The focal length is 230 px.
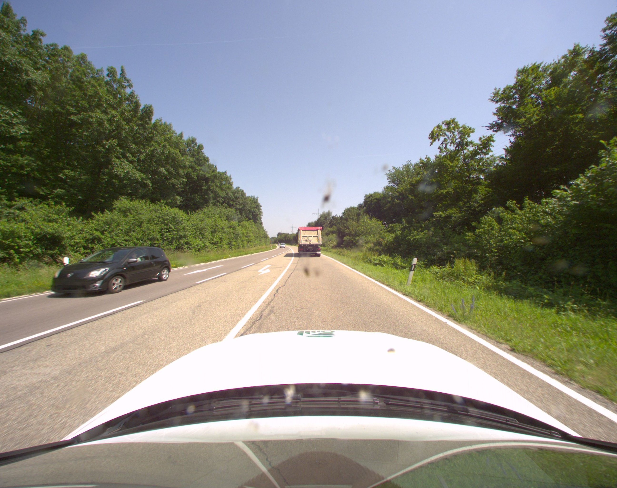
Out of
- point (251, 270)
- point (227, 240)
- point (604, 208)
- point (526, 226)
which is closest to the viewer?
point (604, 208)

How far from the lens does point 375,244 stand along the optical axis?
27.8m

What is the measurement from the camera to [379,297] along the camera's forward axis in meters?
6.41

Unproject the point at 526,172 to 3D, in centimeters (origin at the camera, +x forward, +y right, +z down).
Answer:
(1320, 1223, -396)

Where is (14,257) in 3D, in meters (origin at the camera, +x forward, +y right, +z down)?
(10.97, -14.18, 0.69)

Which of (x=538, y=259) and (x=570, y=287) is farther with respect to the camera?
(x=538, y=259)

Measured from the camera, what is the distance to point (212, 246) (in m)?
30.6

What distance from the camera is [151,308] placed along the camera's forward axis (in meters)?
5.47

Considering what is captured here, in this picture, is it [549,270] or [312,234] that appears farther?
[312,234]

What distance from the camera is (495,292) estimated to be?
7.06 metres

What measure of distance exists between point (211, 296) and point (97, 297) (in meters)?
3.23

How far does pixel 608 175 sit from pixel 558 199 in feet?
3.61

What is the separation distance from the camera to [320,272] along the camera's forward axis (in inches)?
479

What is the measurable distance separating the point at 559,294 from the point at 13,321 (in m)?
12.6

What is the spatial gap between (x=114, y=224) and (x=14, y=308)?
43.6 ft

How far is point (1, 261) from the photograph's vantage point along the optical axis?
418 inches

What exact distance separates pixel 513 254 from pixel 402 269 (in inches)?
212

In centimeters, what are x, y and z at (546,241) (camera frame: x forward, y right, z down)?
(767, 776, -4)

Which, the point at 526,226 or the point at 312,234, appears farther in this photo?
the point at 312,234

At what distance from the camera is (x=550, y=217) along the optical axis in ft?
26.7

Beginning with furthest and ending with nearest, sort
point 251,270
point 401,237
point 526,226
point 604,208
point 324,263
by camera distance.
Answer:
point 401,237
point 324,263
point 251,270
point 526,226
point 604,208

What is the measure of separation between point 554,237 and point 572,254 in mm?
659

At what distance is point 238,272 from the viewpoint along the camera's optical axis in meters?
12.1
